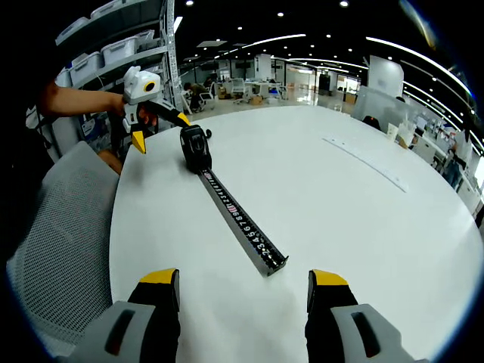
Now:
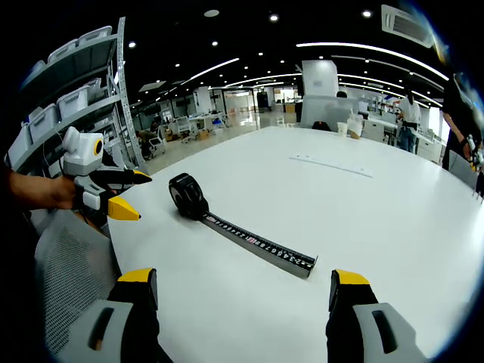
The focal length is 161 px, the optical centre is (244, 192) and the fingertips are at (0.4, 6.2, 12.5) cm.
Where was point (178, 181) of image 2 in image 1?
[186, 130]
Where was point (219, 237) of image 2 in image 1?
[206, 195]
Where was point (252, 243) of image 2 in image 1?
[231, 212]
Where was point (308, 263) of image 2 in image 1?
[275, 259]
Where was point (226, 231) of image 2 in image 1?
[214, 191]
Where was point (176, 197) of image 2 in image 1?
[183, 146]
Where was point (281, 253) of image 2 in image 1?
[253, 235]
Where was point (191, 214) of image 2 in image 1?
[190, 165]
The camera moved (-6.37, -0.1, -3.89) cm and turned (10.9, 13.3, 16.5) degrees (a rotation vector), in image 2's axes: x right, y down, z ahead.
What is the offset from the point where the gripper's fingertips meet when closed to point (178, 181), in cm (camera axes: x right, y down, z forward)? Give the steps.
In image 1: (186, 130)
Lens distortion: too large to triangulate
Depth ≈ 29.3 cm
Right of the camera ≈ -12.7 cm
Down from the camera ≈ -2.3 cm
Offset = (right, down, depth) − fingertips = (-12.7, -2.3, 29.3) − (0.4, 6.2, 12.5) = (-13.1, -8.5, 16.8) cm
If I closed now, would that point be between the fingertips? no
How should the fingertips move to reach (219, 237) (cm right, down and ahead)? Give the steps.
In image 1: (206, 195)
Lens distortion: small
Corrected for the turn = (206, 195) rotated by (-10.9, -13.3, -16.5) degrees = (170, 245)
Parallax in x = 170 − 219 = -49 px
Pixels from centre = 170 − 244 = -74 px
Depth = (focal length × move right − pixels from centre × move ahead) / parallax = (161 × (-6.37) − (-74) × (-3.89)) / (-49) = (-1025.57 − 287.86) / (-49) = -1313.43 / (-49) = 26.8 cm
Right of the camera ≈ -4.3 cm
Down from the camera ≈ 7.7 cm
Offset = (right, down, depth) − fingertips = (-4.3, 7.7, 26.8) − (0.4, 6.2, 12.5) = (-4.7, 1.5, 14.3) cm
If I closed now, would that point be between the fingertips? no
